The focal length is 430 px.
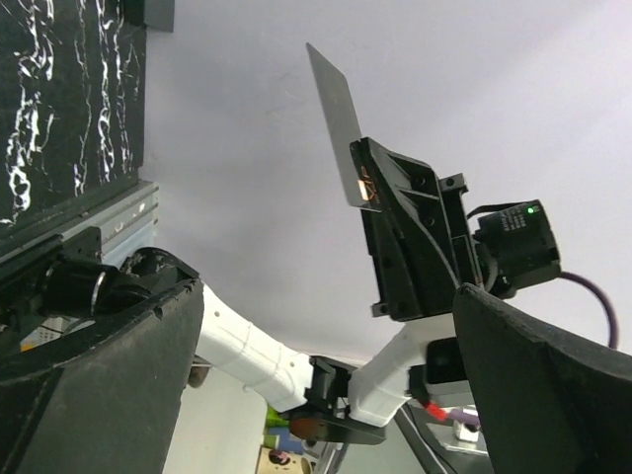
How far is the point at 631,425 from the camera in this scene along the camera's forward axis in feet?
0.193

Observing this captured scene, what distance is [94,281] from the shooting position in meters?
0.444

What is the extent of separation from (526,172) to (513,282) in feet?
1.243

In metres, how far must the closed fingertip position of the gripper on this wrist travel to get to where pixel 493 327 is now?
0.058

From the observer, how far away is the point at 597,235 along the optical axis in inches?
27.47

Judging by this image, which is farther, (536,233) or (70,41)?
(70,41)

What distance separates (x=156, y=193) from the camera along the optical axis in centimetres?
72.7

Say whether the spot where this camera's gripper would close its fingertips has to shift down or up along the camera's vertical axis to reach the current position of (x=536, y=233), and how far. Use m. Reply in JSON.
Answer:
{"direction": "up", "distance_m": 0.022}

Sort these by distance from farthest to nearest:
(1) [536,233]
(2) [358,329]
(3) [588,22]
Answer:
1. (2) [358,329]
2. (3) [588,22]
3. (1) [536,233]

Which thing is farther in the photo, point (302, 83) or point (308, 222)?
point (308, 222)

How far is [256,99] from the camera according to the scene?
2.171 feet

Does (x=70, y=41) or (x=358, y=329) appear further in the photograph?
(x=358, y=329)

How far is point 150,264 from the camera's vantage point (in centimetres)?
45.2

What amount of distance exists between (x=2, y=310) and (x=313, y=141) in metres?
0.457

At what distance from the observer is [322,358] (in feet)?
1.900

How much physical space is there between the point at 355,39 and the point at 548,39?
0.279 m

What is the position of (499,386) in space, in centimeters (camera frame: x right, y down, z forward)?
(4.7, 3.8, 10.7)

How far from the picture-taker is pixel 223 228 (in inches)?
29.24

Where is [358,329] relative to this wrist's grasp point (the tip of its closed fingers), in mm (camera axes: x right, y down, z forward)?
(78, 155, 653)

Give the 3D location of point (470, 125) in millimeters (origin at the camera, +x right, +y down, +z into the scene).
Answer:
(239, -172, 652)

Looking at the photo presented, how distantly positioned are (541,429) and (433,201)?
0.218m

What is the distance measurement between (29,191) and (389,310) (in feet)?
1.184

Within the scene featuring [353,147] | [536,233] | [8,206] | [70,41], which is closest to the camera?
[353,147]

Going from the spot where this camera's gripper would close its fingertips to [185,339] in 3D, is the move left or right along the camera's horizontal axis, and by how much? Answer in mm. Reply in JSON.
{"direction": "left", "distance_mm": 44}

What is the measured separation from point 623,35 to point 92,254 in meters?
0.787

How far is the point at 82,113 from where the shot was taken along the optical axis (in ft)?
1.577

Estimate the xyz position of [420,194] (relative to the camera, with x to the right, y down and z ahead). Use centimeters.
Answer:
(6.9, -2.8, 28.0)
